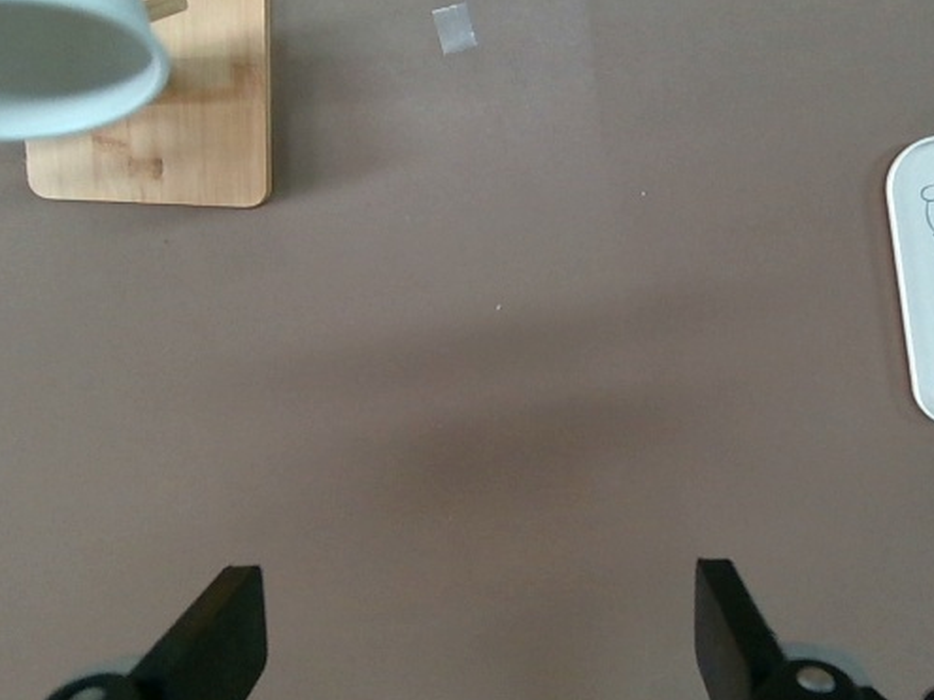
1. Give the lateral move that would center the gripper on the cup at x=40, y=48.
17.4 cm to the left
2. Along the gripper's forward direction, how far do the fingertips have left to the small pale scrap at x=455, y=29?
35.6 cm
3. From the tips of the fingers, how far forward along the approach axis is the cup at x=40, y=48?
12.2 cm
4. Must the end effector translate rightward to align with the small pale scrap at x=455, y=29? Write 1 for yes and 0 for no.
0
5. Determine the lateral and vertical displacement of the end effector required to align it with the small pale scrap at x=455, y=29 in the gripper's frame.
4.2 cm to the left; 21.9 cm up
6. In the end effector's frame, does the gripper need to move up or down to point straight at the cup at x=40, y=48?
up
